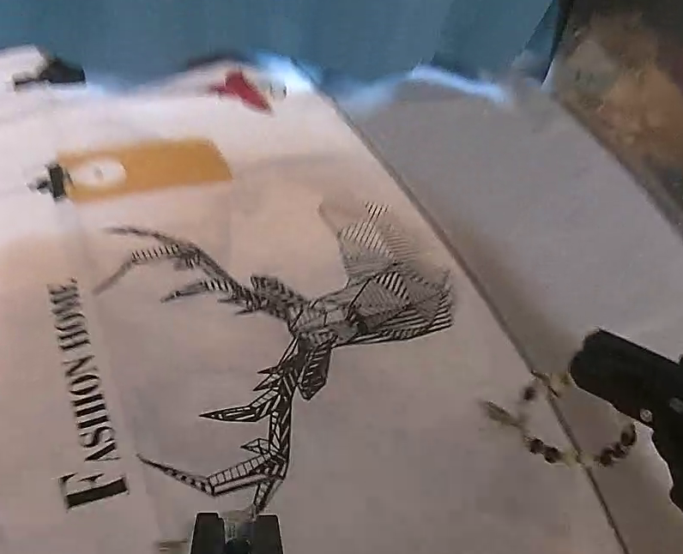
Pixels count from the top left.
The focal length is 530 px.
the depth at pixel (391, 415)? about 25.4 centimetres
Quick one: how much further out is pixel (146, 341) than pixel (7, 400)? about 4.2 centimetres
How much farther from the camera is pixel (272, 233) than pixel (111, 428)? about 11.0 centimetres
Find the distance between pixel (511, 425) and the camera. about 27.3 centimetres
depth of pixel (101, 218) about 28.9 centimetres
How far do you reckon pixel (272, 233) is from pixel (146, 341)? about 10.8 centimetres
